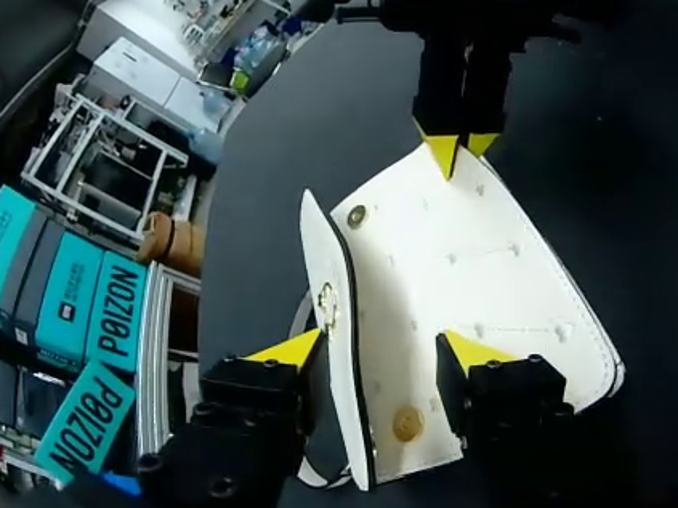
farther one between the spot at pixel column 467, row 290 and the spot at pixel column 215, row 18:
spot at pixel column 215, row 18
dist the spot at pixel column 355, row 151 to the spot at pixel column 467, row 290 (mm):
222
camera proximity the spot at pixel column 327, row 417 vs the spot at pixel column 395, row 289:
spot at pixel column 395, row 289
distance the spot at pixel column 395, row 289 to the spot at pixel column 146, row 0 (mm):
5997
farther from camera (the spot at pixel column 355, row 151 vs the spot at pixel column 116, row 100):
spot at pixel column 116, row 100
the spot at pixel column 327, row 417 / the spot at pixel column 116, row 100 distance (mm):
4769
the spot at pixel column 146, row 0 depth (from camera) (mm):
3551
